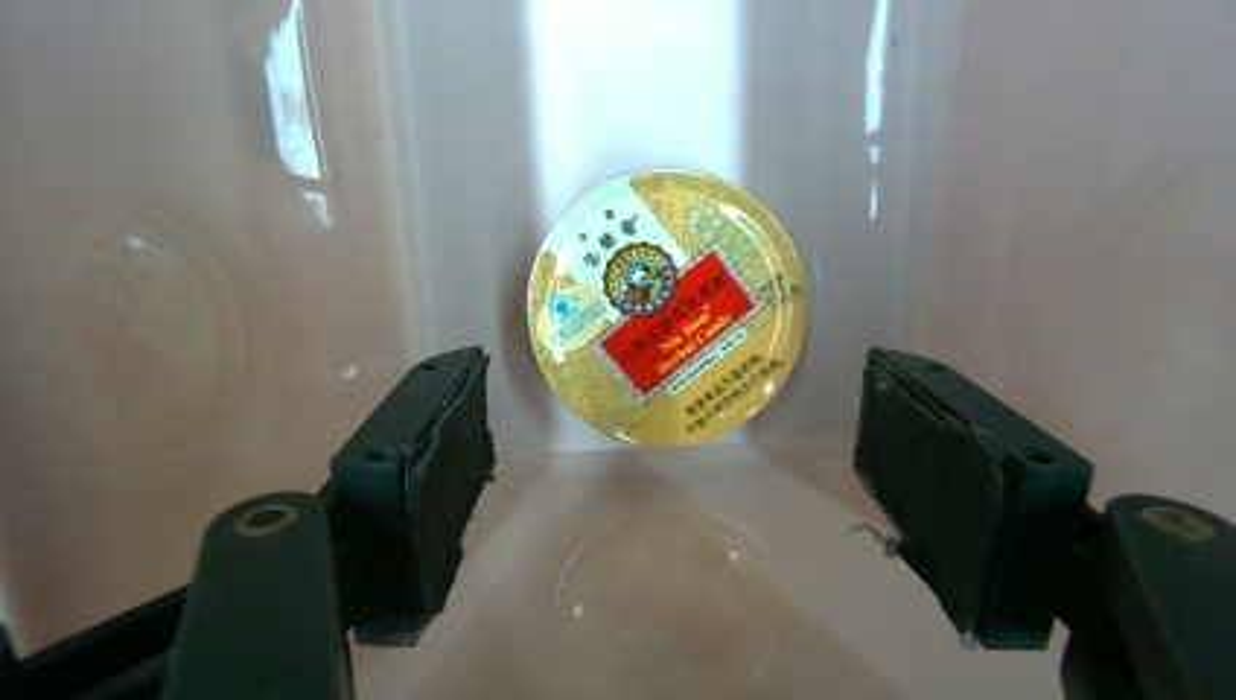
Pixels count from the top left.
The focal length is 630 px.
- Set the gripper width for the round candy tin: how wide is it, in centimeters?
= 6.8
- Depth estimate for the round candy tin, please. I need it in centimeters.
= 15.6
